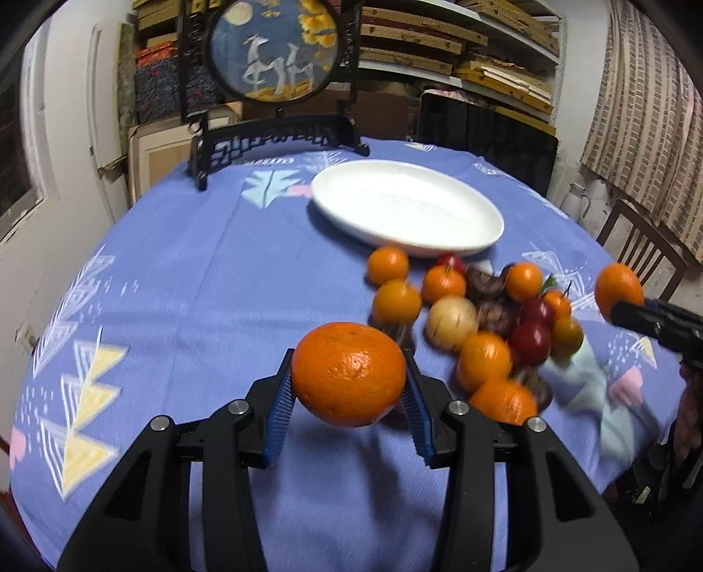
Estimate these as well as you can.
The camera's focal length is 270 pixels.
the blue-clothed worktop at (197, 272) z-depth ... 235 millimeters.
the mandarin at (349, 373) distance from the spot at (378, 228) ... 247 millimeters.
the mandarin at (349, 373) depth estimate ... 89 millimeters.
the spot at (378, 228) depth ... 312 millimeters.
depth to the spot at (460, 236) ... 317 millimeters.
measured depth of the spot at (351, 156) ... 575 millimeters.
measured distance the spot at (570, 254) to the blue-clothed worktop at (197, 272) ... 531 millimeters.
